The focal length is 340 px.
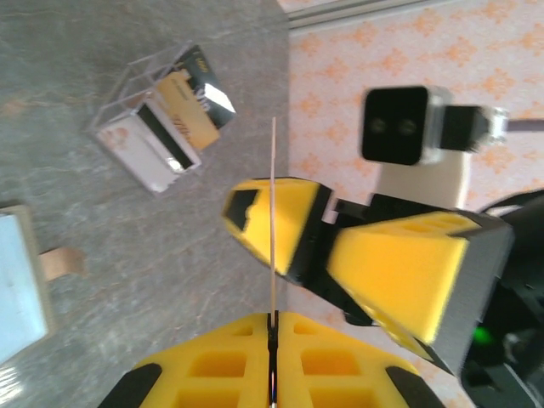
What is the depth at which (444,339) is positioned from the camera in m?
0.103

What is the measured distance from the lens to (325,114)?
766 millimetres

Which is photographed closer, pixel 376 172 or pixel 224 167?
pixel 224 167

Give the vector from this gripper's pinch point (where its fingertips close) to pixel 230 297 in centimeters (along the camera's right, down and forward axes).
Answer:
(-5.8, 10.8, 41.7)

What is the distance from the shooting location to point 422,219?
125 millimetres

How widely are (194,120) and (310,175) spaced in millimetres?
473

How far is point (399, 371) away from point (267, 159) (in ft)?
1.920

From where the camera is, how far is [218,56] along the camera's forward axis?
0.474 m

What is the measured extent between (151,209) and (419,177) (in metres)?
0.275

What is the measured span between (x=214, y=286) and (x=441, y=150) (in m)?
0.374

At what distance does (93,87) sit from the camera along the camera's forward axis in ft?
0.945

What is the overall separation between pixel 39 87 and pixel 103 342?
0.219m

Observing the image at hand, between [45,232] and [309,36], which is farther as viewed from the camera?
[309,36]

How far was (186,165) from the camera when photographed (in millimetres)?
345

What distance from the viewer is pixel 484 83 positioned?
0.641 meters

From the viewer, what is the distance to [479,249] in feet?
0.350

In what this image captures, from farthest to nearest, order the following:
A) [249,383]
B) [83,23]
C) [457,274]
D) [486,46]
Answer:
1. [486,46]
2. [83,23]
3. [457,274]
4. [249,383]

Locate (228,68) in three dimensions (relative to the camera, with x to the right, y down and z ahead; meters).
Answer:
(-0.059, -0.203, 0.497)

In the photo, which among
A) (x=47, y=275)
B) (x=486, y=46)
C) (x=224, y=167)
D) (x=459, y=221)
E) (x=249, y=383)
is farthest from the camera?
(x=486, y=46)

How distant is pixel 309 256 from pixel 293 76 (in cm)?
68.8

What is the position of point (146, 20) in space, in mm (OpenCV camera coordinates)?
(-126, -191, 344)

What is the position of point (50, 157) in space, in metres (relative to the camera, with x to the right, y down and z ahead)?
(-0.167, -0.036, 0.255)

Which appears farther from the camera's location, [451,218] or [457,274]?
[451,218]

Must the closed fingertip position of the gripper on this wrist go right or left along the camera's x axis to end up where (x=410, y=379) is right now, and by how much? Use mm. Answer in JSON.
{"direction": "right", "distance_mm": 24}

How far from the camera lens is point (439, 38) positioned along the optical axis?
67.2 cm

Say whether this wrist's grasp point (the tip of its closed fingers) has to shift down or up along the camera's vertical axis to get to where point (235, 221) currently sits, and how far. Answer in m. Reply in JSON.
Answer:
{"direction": "up", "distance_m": 0.027}

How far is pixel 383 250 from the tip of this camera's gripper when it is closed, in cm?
4.1
